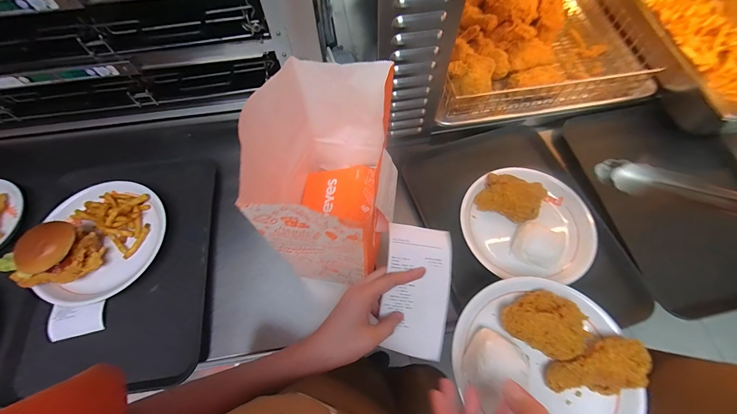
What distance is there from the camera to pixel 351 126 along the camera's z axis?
47.8cm

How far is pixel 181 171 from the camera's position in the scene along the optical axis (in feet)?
2.093

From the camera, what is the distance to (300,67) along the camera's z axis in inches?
14.62

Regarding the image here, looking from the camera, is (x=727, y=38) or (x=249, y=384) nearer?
(x=249, y=384)

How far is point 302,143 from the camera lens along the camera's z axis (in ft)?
1.600

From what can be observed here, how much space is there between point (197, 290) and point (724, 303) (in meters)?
0.880

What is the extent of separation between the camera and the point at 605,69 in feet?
2.262

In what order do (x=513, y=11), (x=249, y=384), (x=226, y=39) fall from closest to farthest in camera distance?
(x=249, y=384) < (x=226, y=39) < (x=513, y=11)

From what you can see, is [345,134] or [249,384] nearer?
[249,384]

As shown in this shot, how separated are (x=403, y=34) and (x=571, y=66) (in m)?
0.465

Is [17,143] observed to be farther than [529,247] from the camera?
Yes

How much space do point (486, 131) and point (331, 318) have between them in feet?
1.645

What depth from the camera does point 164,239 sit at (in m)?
0.542

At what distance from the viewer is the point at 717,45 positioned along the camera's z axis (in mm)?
672

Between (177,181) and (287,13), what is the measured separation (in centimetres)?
38.6

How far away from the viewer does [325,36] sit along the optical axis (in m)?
0.768

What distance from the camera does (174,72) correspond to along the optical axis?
0.603m

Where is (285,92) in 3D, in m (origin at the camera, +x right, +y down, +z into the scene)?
(-0.098, -0.135, 0.367)

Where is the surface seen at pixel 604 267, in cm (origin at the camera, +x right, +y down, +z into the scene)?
(40.2, 10.3, 53.1)

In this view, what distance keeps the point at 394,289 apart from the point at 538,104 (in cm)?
51.2

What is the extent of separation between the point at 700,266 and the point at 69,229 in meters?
1.015

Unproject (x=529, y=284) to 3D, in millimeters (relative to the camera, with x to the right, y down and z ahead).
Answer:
(228, 110, 442)

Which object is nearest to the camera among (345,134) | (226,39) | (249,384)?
(249,384)
